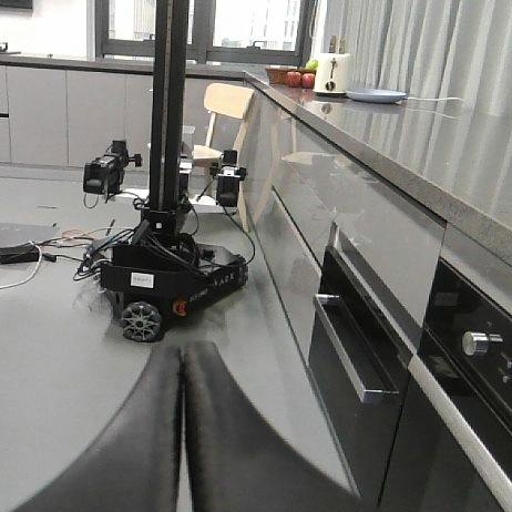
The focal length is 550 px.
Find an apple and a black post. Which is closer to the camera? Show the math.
Apple: pixel (292, 77), depth ~ 248.5 cm
Black post: pixel (169, 124), depth ~ 202.9 cm
Comparison: 202.9 < 248.5
Answer: black post
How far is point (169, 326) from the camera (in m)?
2.049
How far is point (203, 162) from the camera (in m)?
2.508
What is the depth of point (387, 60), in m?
2.892
